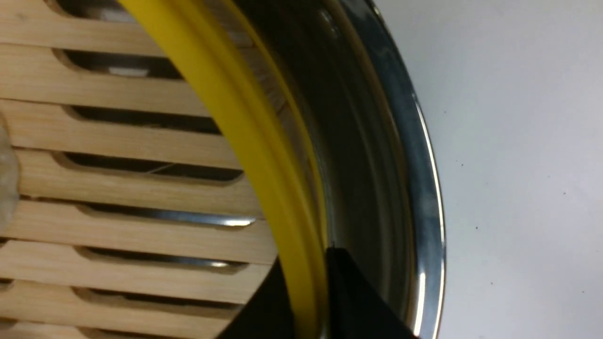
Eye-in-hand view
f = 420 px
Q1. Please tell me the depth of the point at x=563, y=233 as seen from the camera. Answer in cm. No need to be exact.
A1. 19

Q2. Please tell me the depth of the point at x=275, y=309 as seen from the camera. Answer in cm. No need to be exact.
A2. 8

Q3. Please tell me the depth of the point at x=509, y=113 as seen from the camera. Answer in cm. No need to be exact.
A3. 18

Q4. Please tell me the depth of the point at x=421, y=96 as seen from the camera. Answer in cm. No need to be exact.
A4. 18

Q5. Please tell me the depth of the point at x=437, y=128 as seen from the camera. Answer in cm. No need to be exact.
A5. 18

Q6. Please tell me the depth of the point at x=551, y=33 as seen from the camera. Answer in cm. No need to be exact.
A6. 17

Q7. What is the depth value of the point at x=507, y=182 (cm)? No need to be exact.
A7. 19

